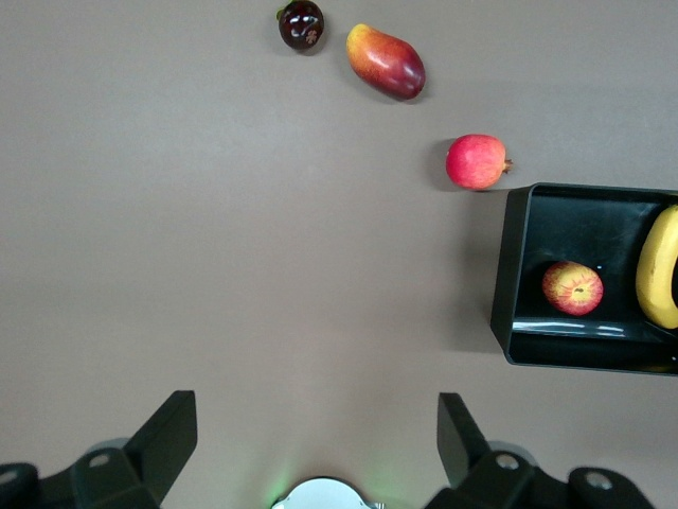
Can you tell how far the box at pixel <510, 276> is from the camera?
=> 558 millimetres
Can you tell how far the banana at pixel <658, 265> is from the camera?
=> 565 millimetres
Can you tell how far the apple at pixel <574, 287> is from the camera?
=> 555 millimetres
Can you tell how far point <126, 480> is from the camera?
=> 94 millimetres
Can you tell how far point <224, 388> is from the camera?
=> 690 millimetres
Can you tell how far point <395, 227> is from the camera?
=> 625 millimetres
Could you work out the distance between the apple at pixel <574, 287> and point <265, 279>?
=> 448 millimetres
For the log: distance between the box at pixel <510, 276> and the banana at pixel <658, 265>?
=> 210 millimetres
